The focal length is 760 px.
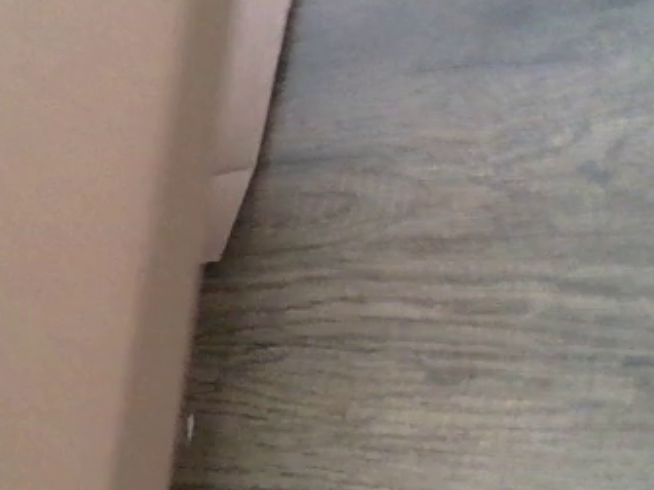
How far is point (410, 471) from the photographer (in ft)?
0.974

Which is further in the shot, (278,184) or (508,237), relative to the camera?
(278,184)

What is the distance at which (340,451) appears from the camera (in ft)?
1.030

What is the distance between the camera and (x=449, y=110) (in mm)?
365

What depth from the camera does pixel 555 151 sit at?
330 mm

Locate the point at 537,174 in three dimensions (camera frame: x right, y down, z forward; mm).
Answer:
(84, -28, 329)

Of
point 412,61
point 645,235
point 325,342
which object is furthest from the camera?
point 412,61

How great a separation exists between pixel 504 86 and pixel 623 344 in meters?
0.130

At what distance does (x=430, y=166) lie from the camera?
35.6cm

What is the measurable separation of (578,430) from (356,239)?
13.0 cm

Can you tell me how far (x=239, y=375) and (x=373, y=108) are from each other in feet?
0.477

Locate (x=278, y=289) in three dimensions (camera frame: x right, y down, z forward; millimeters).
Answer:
(-24, 22, 365)

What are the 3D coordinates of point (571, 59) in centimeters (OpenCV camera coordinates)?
(10.1, -7.7, 34.7)

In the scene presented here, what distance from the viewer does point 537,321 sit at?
301 millimetres

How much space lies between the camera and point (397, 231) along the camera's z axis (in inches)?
13.75

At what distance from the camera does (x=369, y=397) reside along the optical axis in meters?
0.319

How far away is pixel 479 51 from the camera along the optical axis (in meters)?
0.371

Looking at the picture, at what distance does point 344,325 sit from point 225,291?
2.85 inches

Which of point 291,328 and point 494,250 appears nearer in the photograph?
point 494,250

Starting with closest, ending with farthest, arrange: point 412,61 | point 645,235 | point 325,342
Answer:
1. point 645,235
2. point 325,342
3. point 412,61

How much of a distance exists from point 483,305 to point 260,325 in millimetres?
105

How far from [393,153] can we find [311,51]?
0.092 metres

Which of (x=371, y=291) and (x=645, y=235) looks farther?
(x=371, y=291)
